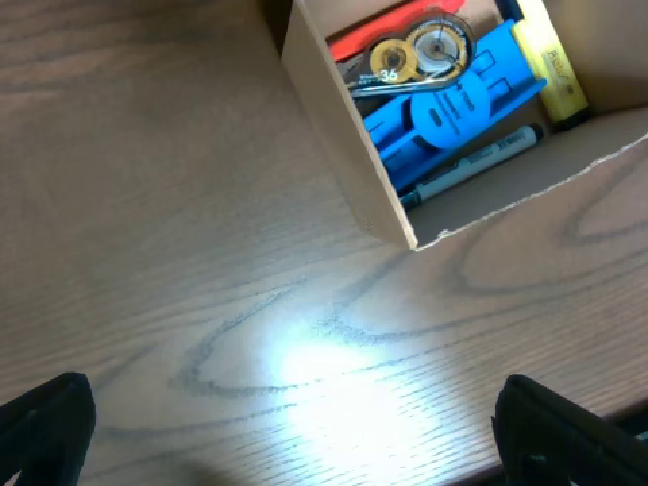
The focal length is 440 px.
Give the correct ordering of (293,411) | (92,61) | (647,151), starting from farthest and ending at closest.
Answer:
(647,151) → (293,411) → (92,61)

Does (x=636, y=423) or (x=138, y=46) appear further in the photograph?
(x=636, y=423)

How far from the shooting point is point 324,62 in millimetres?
202

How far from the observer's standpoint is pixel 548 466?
78 mm

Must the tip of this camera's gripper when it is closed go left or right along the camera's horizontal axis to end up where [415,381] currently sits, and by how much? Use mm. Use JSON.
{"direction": "right", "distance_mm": 77}

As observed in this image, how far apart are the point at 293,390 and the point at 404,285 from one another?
0.113 metres

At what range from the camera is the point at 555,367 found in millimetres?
359

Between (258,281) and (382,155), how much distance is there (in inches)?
4.79

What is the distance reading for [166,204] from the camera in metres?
0.294

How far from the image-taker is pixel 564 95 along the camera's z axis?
0.310 metres

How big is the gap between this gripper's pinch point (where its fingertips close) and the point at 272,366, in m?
0.234

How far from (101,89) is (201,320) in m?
0.170

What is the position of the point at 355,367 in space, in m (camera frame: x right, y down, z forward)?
(0.023, 0.094, 0.331)

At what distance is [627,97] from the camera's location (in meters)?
0.276

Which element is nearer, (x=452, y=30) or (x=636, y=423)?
(x=452, y=30)

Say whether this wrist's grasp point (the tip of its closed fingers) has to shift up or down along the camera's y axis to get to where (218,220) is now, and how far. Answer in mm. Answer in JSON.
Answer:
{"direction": "up", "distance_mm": 49}

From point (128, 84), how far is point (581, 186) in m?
0.335

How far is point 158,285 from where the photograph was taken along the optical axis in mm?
300

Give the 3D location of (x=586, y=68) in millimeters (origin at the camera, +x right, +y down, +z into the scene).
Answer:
(166, -111, 290)

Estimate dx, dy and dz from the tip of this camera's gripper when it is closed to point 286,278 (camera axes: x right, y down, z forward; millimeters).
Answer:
(-19, -8, 220)

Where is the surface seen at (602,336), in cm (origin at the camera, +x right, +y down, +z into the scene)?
(22.0, 7.5, 36.3)

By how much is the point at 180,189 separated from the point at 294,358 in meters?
0.147

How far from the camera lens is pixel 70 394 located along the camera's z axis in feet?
0.275

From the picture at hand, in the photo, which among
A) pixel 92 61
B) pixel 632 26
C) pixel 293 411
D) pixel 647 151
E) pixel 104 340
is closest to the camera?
pixel 632 26

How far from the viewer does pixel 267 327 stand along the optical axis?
316mm

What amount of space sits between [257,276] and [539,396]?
242mm

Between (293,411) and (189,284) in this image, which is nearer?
(189,284)
